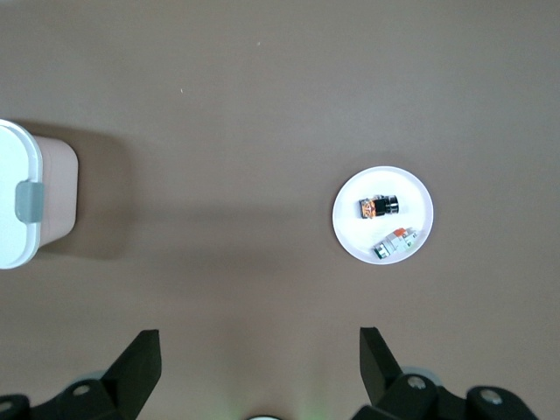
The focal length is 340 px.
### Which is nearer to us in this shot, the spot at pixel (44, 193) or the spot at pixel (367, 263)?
the spot at pixel (44, 193)

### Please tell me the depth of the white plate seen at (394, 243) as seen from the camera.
62.5 cm

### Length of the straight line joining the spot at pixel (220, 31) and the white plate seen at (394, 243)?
50.6 cm

